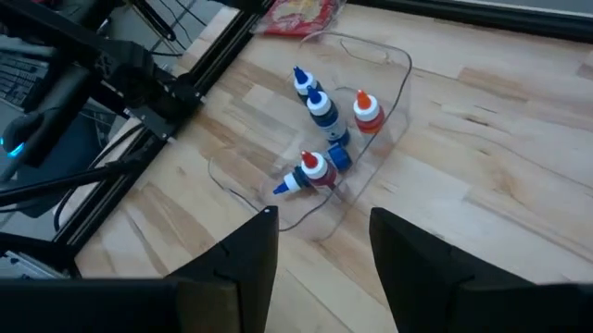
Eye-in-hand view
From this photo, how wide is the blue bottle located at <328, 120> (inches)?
I'd estimate 1.3in.
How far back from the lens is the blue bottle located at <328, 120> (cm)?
Approximately 39.3cm.
